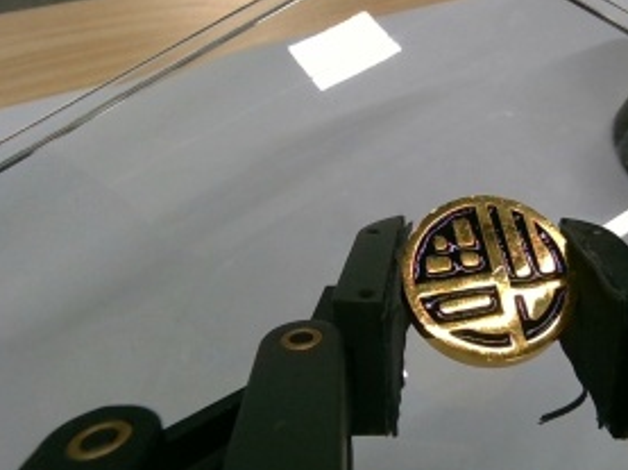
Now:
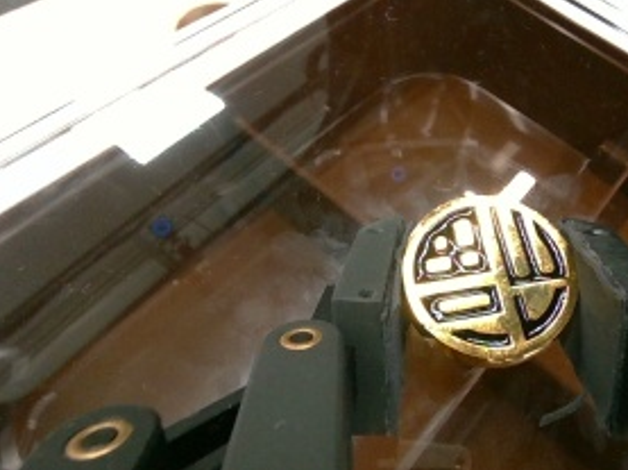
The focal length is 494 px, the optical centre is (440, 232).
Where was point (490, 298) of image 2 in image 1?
moved
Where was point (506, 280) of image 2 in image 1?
moved
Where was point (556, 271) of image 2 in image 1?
moved
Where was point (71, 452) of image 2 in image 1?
on the gripper
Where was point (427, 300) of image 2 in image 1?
moved
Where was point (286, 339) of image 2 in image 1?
on the gripper
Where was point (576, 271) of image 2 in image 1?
moved
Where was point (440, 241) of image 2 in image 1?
moved
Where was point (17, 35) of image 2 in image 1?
out of view
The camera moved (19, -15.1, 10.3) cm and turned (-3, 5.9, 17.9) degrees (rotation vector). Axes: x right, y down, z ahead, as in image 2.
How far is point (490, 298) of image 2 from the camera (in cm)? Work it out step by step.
Match in image 1: it moved, so can't triangulate
Depth by eye: about 9.0 cm
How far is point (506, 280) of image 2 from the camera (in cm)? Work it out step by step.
Match in image 1: it moved, so can't triangulate
Depth by eye: about 9.2 cm
